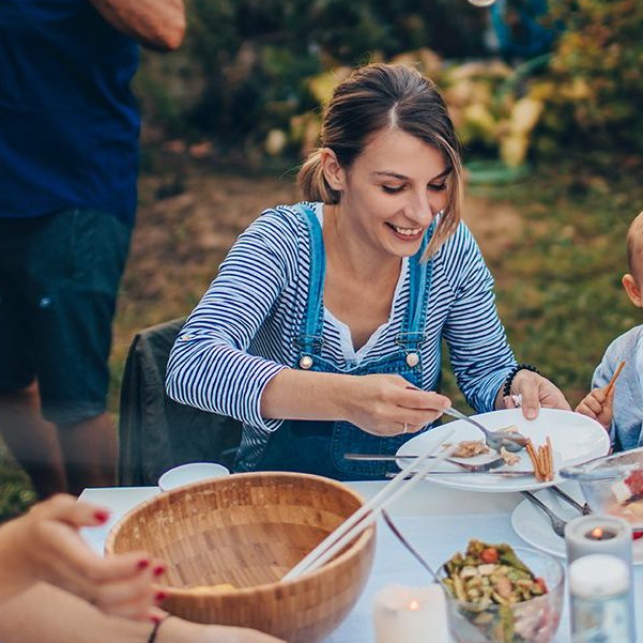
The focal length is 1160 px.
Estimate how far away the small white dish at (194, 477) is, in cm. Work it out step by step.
Opposite edges: (158, 485), (227, 468)
Actual size: about 10.5 cm
Size in the image = sqrt((227 - 158)^2 + (485 - 468)^2) = 71 px
Depth = focal length * actual size / size in the image = 1160 * 10.5 / 71 = 171.5 cm
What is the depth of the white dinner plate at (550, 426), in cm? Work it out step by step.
Opposite edges: (397, 451), (609, 451)
Actual size: about 33.0 cm
Size in the image = 609 - 397 = 212 px
Depth = focal length * actual size / size in the image = 1160 * 33.0 / 212 = 180.6 cm
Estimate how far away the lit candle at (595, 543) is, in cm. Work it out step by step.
Opposite edges: (626, 523), (630, 642)
Actual size: about 13.9 cm
Size in the image = sqrt((630 - 626)^2 + (642 - 523)^2) = 119 px
Depth = focal length * actual size / size in the image = 1160 * 13.9 / 119 = 135.5 cm
